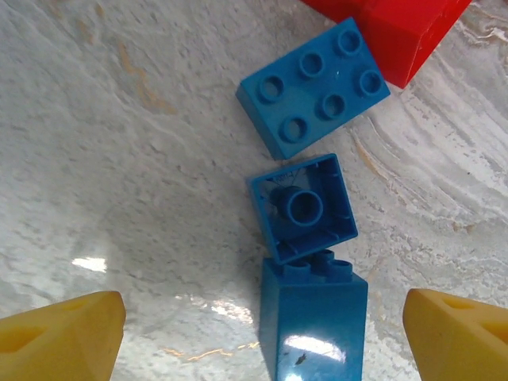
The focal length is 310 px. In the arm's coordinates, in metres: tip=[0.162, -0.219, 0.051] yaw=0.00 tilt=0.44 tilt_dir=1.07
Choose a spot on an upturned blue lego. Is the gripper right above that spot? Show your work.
Upturned blue lego: at (303, 208)
Going straight down, the gripper lands at: (242, 268)
Error right in the image ≈ 0.020 m
Error up in the image ≈ 0.027 m
Image right, in the arm's axes = (cos(yaw), sin(yaw)) = (cos(0.00), sin(0.00)) = (1.000, 0.000)
Image up, in the arm's axes = (-sin(yaw), cos(yaw)) = (0.000, 1.000)
Move = error right × image right + error up × image up = 0.020 × (1.000, 0.000) + 0.027 × (0.000, 1.000) = (0.020, 0.027) m
New position = tip + move = (0.162, -0.219) + (0.020, 0.027) = (0.182, -0.192) m
Length of the move = √(0.020² + 0.027²) = 0.034 m
Lined up (within 0.02 m)? 0.034 ≥ 0.02, so no
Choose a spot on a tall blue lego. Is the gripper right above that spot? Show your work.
Tall blue lego: at (313, 317)
Going straight down, the gripper lands at: (242, 268)
Error right in the image ≈ 0.019 m
Error up in the image ≈ -0.009 m
Image right, in the arm's axes = (cos(yaw), sin(yaw)) = (cos(0.00), sin(0.00)) = (1.000, 0.000)
Image up, in the arm's axes = (-sin(yaw), cos(yaw)) = (0.000, 1.000)
Move = error right × image right + error up × image up = 0.019 × (1.000, 0.000) + (-0.009) × (0.000, 1.000) = (0.019, -0.009) m
New position = tip + move = (0.162, -0.219) + (0.019, -0.009) = (0.181, -0.228) m
Length of the move = √(0.019² + (-0.009)²) = 0.021 m
Lined up (within 0.02 m)? 0.021 ≥ 0.02, so no
